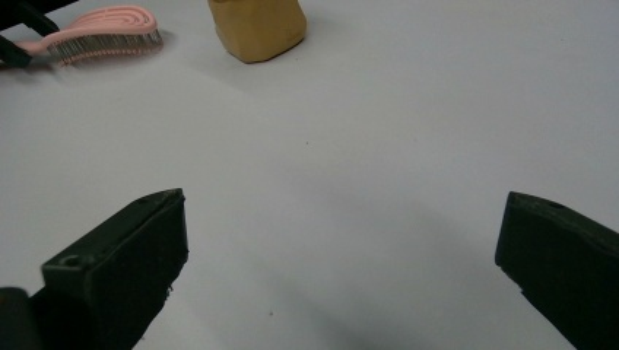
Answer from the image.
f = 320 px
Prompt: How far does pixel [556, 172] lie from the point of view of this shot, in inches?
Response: Somewhere near 6.6 in.

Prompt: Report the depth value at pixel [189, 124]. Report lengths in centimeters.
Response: Somewhere near 25.0 cm.

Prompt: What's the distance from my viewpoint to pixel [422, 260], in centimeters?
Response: Roughly 14.9 cm from the viewpoint.

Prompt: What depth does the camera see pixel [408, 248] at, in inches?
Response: 6.1 in from the camera.

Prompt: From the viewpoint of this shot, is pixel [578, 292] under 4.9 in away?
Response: yes

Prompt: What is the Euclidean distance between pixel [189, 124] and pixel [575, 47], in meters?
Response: Roughly 0.300 m.

